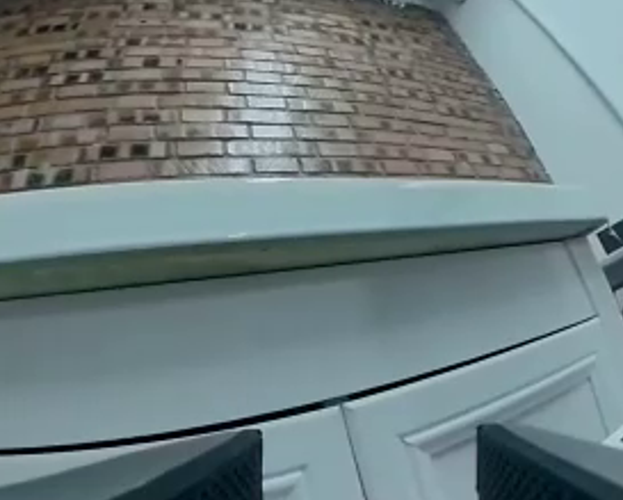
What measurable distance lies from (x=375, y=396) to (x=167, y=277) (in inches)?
6.00

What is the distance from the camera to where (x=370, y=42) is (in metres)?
1.29

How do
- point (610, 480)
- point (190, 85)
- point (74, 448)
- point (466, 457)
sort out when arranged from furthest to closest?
1. point (190, 85)
2. point (466, 457)
3. point (74, 448)
4. point (610, 480)

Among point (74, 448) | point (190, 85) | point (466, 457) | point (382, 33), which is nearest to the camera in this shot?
point (74, 448)

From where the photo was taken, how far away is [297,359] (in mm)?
215

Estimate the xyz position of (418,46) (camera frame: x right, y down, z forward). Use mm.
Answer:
(465, -931, 1380)

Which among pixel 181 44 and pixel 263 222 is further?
pixel 181 44

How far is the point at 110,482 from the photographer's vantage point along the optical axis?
7.0 centimetres

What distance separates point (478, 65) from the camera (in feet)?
4.78

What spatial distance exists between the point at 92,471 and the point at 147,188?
164 millimetres

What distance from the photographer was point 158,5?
111.0 centimetres

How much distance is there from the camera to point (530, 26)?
1.17 m

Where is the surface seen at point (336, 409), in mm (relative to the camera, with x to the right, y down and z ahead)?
(14, 100, 204)

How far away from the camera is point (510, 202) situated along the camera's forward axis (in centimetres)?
27.2

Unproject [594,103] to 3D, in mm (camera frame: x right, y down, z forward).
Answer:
(1044, -561, 976)

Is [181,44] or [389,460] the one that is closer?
[389,460]

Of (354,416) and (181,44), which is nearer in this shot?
(354,416)

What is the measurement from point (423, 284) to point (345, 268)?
64 millimetres

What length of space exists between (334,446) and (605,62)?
1.51 meters

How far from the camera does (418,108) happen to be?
1166 millimetres

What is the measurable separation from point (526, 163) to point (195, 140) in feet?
4.00

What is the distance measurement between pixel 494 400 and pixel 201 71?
1.12 m

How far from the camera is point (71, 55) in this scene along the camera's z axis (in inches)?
36.57
